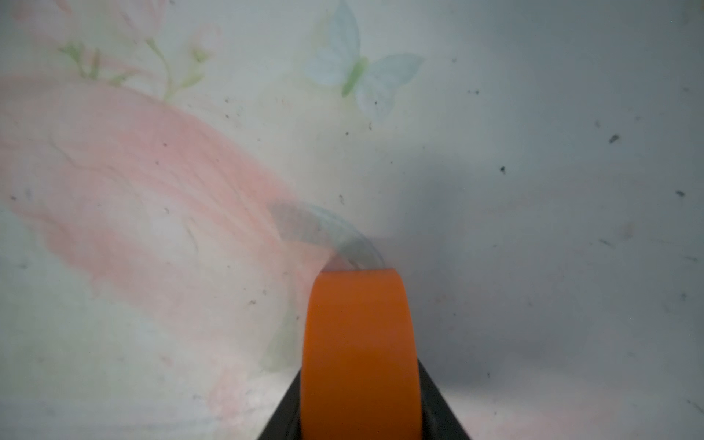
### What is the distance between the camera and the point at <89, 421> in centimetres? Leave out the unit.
10.9

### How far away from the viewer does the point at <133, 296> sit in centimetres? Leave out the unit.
10.9

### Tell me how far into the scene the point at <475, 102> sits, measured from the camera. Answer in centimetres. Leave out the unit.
11.2

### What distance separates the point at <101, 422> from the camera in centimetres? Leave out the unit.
10.9

